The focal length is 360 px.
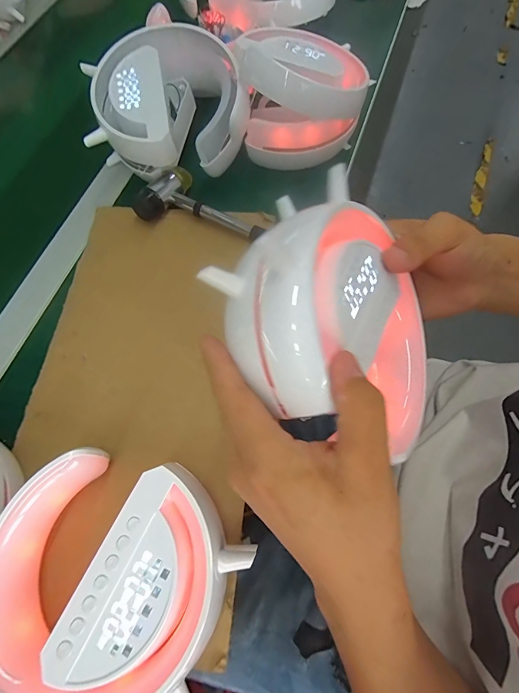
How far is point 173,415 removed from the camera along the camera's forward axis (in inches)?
11.98

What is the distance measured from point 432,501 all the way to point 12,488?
344 millimetres

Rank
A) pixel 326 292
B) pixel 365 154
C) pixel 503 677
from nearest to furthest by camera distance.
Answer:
pixel 326 292
pixel 503 677
pixel 365 154

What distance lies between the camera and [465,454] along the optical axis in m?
0.308

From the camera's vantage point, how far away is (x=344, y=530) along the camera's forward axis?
0.157 meters

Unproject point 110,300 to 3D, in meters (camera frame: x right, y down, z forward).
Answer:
(-0.147, -0.046, 0.351)

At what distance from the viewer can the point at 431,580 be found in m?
0.304

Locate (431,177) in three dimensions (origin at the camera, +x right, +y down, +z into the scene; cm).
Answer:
(68.6, -67.2, 141.7)

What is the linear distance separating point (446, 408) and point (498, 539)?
11.9 cm

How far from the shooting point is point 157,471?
238mm

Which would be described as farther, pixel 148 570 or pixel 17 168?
pixel 17 168

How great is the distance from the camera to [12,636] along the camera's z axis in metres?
0.217

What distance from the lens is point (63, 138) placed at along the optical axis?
0.742m

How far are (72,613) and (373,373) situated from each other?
0.816 ft

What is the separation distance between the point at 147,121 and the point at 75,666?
0.433 m

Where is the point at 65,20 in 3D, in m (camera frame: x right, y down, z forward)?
(-0.383, -0.640, 0.700)

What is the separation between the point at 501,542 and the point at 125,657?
0.250 meters

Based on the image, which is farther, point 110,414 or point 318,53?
point 318,53

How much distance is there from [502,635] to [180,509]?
0.710 feet

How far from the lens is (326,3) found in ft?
1.657

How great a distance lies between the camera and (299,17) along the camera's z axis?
510mm

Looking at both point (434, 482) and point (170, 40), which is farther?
point (170, 40)

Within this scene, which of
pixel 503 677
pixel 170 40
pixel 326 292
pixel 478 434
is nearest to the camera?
pixel 326 292
